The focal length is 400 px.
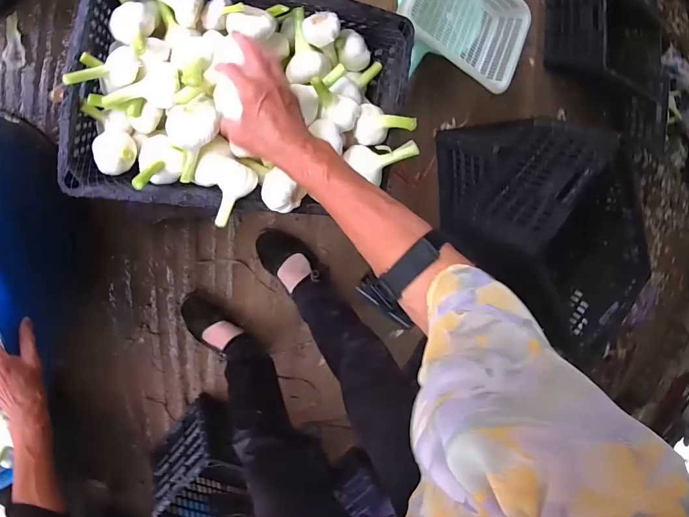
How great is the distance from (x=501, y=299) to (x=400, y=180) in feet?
2.25

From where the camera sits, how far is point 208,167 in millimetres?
464

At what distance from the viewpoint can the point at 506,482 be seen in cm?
13.2

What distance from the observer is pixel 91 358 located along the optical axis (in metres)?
0.80

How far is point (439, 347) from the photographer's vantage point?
28.3 cm

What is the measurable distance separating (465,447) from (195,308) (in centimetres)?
77.8

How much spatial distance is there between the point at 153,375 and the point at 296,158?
0.78 m

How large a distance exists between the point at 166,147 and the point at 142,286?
44.5 centimetres

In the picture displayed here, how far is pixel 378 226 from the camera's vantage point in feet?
1.14

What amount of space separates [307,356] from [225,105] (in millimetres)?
778

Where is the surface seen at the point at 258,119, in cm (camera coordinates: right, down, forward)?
(-8.1, -13.1, 35.7)

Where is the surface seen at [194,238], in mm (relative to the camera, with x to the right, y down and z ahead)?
(-316, -40, 809)

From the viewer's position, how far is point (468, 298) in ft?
0.95

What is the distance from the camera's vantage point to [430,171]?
972mm

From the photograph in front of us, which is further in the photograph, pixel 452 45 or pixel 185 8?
pixel 452 45

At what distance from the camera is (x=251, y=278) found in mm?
886

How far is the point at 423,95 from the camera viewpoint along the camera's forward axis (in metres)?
0.91

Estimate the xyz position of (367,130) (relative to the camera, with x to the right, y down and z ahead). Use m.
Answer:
(0.033, -0.171, 0.520)

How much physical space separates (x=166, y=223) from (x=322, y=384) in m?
0.61
